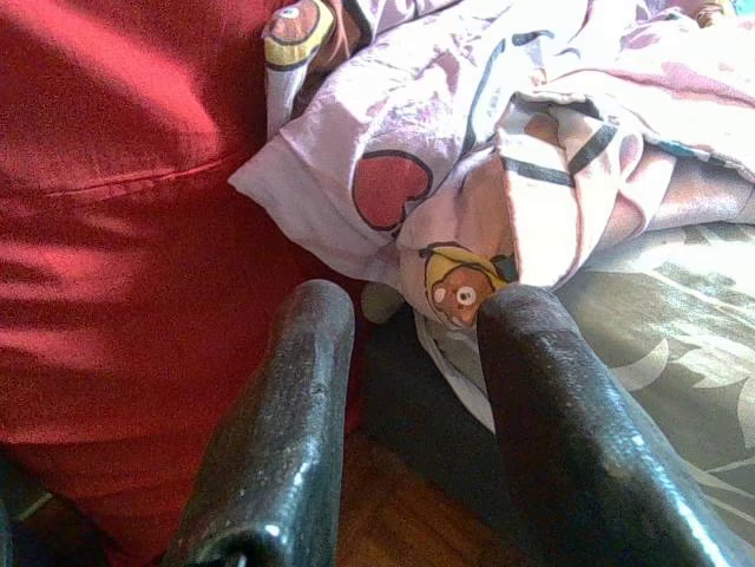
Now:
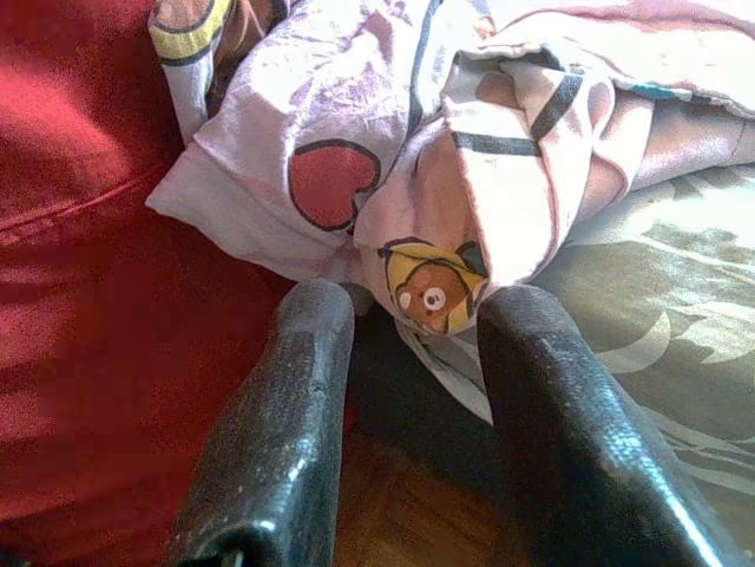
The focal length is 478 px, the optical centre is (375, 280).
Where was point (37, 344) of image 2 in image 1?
[113, 287]
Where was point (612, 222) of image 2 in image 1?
[628, 255]
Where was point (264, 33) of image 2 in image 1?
[350, 55]
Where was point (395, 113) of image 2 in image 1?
[453, 137]
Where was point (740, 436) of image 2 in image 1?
[720, 462]
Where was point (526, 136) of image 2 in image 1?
[564, 169]
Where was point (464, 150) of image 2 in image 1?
[510, 172]
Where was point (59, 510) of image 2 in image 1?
[92, 447]
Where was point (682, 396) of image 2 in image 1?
[672, 417]
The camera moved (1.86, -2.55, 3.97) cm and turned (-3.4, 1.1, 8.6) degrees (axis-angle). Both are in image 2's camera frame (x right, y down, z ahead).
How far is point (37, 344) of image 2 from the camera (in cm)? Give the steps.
Same point in image 1: (113, 287)
Lens distortion: small
Corrected for the turn = (113, 287) rotated by (3.4, -1.1, -8.6) degrees = (103, 299)
Parallax in x = 103 - 37 = 66 px
Pixels from centre = 103 - 375 = -272 px
Depth = (focal length * move right - pixels from centre * move ahead) / parallax = (478 * 1.86 - (-272) * 3.97) / 66 = (889.08 - (-1079.84)) / 66 = 1968.92 / 66 = 29.8 cm
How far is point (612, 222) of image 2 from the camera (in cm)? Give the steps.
Same point in image 1: (628, 255)
Lens distortion: small
Corrected for the turn = (628, 255) rotated by (3.4, -1.1, -8.6) degrees = (610, 190)
Parallax in y = 190 - 222 = -32 px
Pixels from centre = 190 - 280 = -90 px
Depth = (focal length * move down - pixels from centre * move ahead) / parallax = (478 * (-2.55) - (-90) * 3.97) / (-32) = (-1218.9 - (-357.3)) / (-32) = -861.6 / (-32) = 26.9 cm
